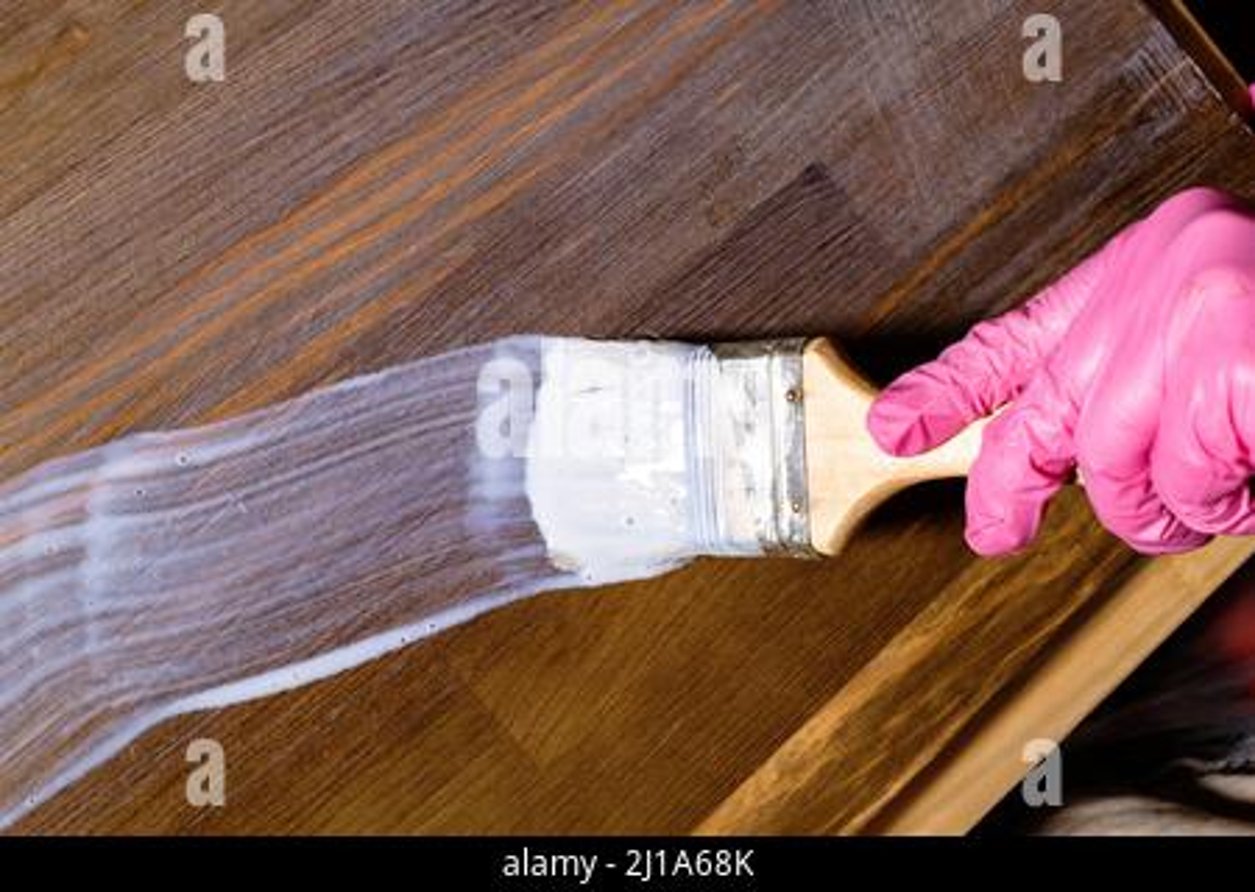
Query: Depth estimate for the paintbrush, please.
1. 20cm 2. 11cm 3. 37cm 4. 67cm
Result: 4.
Query: From the camera, how far is the wooden brush handle?
1. 66cm 2. 32cm 3. 134cm
Result: 1.
Query: Based on this photo, what's the distance between the wooden brush handle at 857,452 and the paintbrush at 698,450?
1. 23cm 2. 5cm 3. 11cm 4. 2cm
Result: 2.
